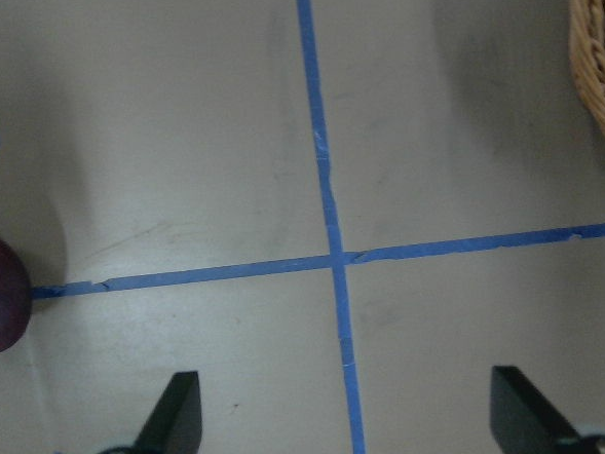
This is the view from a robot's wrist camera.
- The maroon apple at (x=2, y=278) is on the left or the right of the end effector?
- Left, judging by the image.
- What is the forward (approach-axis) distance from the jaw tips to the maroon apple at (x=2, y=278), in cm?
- About 17.7 centimetres along the axis.
